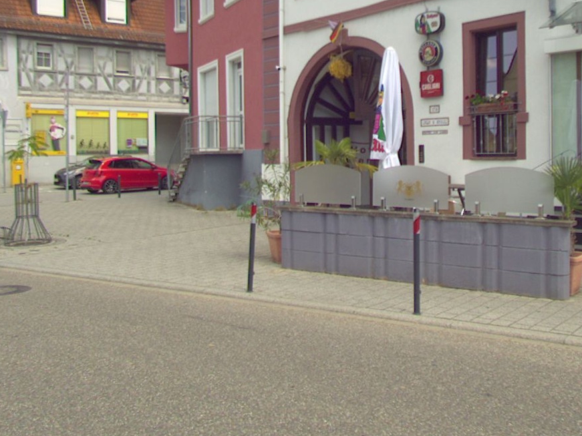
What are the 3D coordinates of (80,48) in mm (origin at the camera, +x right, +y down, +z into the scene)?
(-10648, -8350, 33586)

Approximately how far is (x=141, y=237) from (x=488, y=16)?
7.49 metres

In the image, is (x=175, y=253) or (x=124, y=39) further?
(x=124, y=39)

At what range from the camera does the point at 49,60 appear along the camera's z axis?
32849 millimetres

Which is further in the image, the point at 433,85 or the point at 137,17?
the point at 137,17

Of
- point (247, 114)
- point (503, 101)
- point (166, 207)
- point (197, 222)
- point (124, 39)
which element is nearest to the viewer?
point (503, 101)

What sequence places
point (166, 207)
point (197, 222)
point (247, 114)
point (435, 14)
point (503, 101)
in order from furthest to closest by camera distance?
point (166, 207) > point (247, 114) > point (197, 222) > point (435, 14) > point (503, 101)

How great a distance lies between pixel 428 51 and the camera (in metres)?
12.2

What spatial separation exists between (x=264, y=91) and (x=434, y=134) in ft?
17.0

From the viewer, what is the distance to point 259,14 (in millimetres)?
16218

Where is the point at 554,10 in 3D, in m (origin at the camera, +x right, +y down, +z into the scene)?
(4.35, -3.31, 10.54)

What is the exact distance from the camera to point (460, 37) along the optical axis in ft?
39.3

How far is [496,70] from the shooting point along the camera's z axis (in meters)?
11.5

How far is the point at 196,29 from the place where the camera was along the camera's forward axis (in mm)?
21357

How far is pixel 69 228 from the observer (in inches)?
565

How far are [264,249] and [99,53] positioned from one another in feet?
88.1

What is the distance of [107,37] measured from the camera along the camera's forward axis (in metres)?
34.0

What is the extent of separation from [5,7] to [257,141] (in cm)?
2185

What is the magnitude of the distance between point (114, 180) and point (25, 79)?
394 inches

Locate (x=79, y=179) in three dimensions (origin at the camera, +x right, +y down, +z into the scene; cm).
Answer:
(-785, -143, 2510)

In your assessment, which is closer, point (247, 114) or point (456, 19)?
point (456, 19)

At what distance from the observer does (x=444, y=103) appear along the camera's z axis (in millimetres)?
12269

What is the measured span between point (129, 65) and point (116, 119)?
2968 mm
